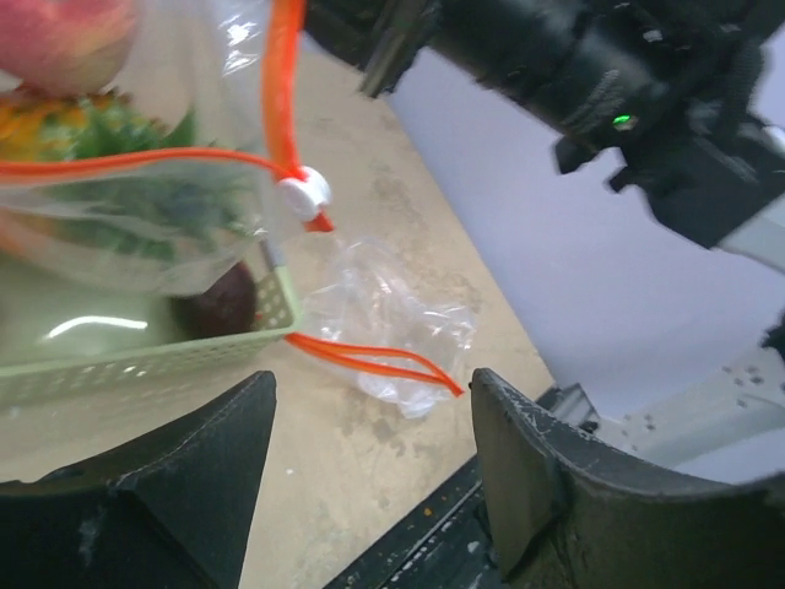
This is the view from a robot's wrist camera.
| the dark purple fruit forward separation from the fingertips along the tool axis | 16.9 centimeters |
| the green basket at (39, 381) lateral offset relative to the gripper | left 21.7 centimeters |
| the green basket depth along approach from the fingertips | 8.2 centimeters |
| the dark purple fruit L/R of the fingertips | left |
